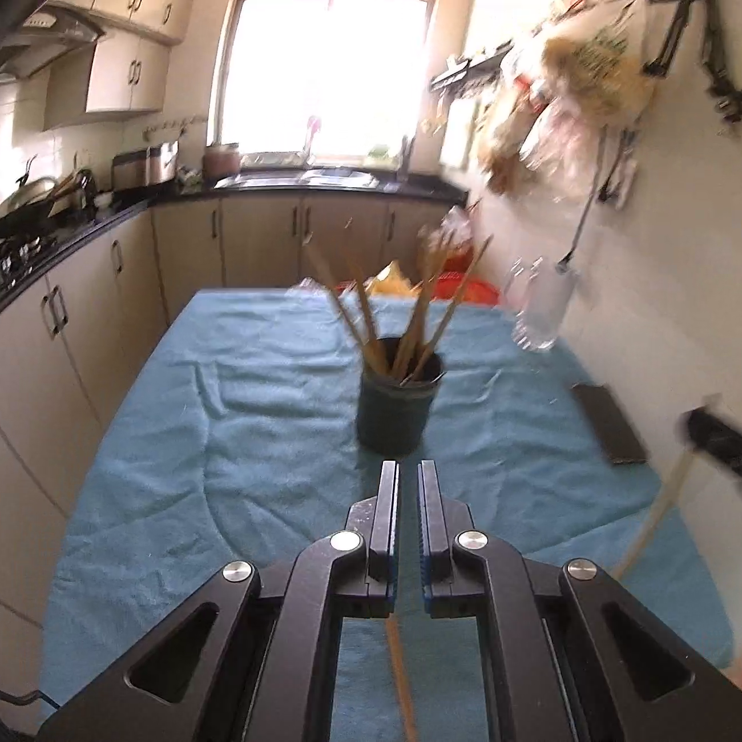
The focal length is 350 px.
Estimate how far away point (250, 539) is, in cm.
25.9
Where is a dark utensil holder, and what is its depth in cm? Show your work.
Pixel: (394, 413)
Opposite edges: (359, 399), (430, 407)
Span in pixels = √((430 - 359)² + (407 - 399)²) = 71 px
Real span ≈ 6.9 cm
Distance = focal length · real span / span in pixels = 350 · 6.9 / 71 = 34.0 cm
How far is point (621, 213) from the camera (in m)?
0.58
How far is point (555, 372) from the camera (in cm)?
55.5
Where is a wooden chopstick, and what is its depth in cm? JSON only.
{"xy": [451, 310], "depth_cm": 33.9}
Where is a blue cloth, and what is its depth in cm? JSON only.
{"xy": [229, 452], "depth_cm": 32.6}
